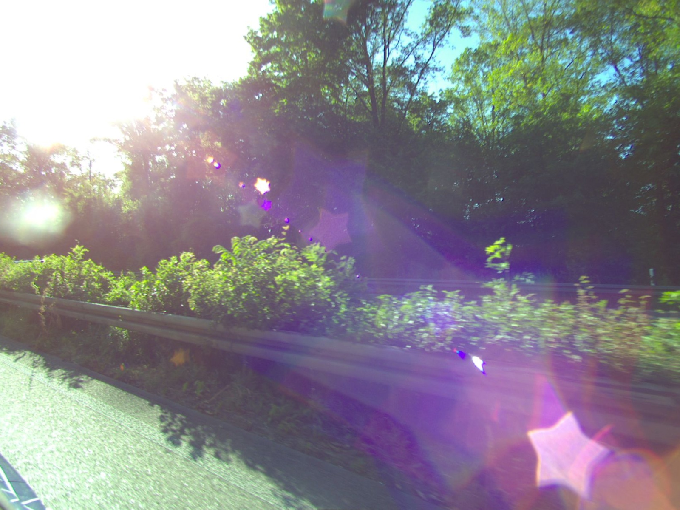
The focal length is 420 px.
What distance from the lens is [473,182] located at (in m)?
34.2

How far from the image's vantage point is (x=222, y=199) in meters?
48.6

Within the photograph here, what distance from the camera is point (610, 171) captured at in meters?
16.7

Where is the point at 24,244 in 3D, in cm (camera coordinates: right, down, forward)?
(-4242, -140, 5605)

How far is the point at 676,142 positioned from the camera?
1552 centimetres

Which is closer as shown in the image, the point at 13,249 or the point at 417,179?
the point at 417,179

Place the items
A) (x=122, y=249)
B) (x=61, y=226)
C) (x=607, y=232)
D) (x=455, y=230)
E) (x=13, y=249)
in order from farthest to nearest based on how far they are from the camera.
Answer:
(x=13, y=249) → (x=61, y=226) → (x=122, y=249) → (x=455, y=230) → (x=607, y=232)

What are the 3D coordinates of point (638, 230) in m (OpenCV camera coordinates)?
(11.96, -0.97, 17.20)

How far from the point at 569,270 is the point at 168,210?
1239 inches

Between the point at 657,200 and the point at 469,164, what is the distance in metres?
25.1

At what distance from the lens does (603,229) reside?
1793cm

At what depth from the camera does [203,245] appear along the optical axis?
35.3 metres

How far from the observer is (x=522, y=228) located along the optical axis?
2080 cm

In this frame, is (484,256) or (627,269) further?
(484,256)

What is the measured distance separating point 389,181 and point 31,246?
5640 centimetres

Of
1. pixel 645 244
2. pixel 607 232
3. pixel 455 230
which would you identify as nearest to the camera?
pixel 645 244

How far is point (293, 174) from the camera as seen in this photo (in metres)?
24.2

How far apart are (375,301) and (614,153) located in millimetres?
16644

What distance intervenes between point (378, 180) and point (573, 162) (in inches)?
328

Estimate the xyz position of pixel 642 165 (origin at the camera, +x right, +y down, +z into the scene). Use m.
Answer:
(11.40, -3.30, 16.19)

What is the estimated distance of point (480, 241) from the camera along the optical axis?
70.0 feet

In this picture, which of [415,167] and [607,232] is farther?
[415,167]

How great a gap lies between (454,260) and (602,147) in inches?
309
